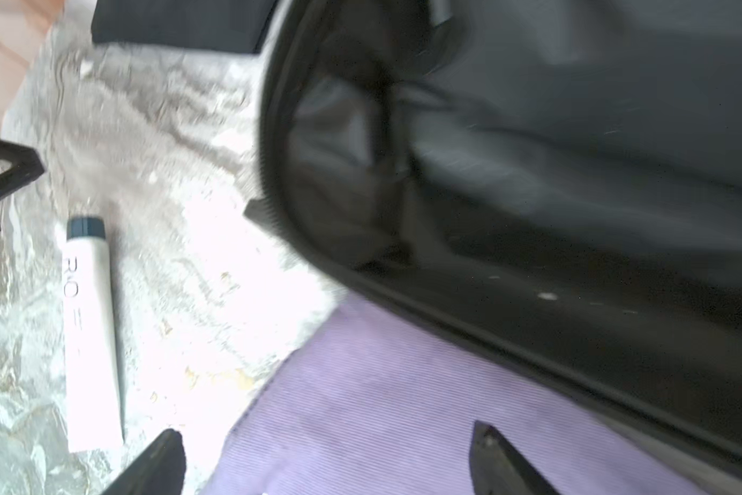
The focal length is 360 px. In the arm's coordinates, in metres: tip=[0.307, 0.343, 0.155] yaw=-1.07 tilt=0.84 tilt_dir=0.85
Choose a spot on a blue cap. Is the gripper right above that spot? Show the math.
Blue cap: pixel (85, 227)
Where the gripper would land: (386, 406)
Error right in the picture: about -0.239 m
Error up in the picture: about 0.120 m
Picture right, in the arm's axes = (cos(yaw), sin(yaw)) = (cos(-1.07), sin(-1.07)) = (0.480, -0.877)
Picture up, in the arm's axes = (-sin(yaw), cos(yaw)) = (0.877, 0.480)
Move = error right * picture right + error up * picture up = -0.239 * (0.480, -0.877) + 0.120 * (0.877, 0.480) = (-0.009, 0.267) m
Goal = tip + move = (0.307, 0.343) + (-0.009, 0.267) = (0.298, 0.610) m
Distance to move = sqrt((-0.009)^2 + 0.267^2) = 0.267 m
Lined up (within 0.02 m)? 0.267 >= 0.02, so no
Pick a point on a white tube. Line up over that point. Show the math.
White tube: pixel (89, 336)
Where the gripper would land: (386, 406)
Error right in the picture: about -0.230 m
Error up in the picture: about 0.039 m
Picture right, in the arm's axes = (cos(yaw), sin(yaw)) = (cos(-1.07), sin(-1.07)) = (0.480, -0.877)
Picture up, in the arm's axes = (-sin(yaw), cos(yaw)) = (0.877, 0.480)
Move = error right * picture right + error up * picture up = -0.230 * (0.480, -0.877) + 0.039 * (0.877, 0.480) = (-0.076, 0.220) m
Goal = tip + move = (0.307, 0.343) + (-0.076, 0.220) = (0.231, 0.563) m
Distance to move = sqrt((-0.076)^2 + 0.220^2) = 0.233 m
Already lined up (within 0.02 m)? 0.233 >= 0.02, so no
